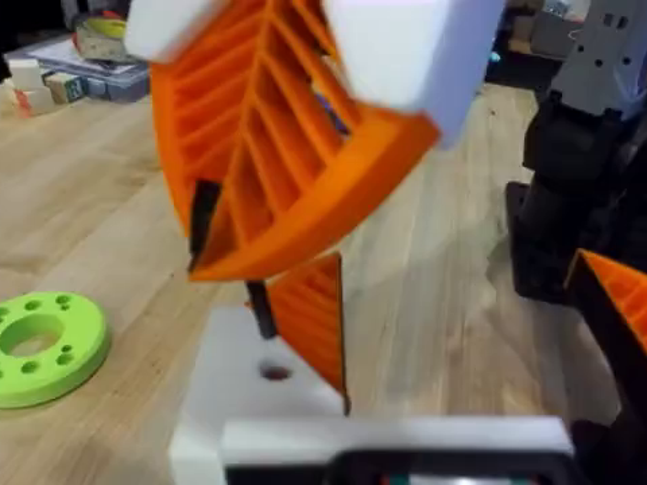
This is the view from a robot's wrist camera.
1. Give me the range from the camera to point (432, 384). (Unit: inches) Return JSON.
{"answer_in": 13.5}
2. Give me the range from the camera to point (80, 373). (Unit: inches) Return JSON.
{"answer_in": 12.4}
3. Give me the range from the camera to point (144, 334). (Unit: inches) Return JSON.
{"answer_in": 14.2}
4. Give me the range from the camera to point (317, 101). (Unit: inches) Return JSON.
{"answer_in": 4.7}
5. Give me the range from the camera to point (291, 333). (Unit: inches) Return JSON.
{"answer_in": 4.6}
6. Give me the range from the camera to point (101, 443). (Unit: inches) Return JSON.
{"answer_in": 11.5}
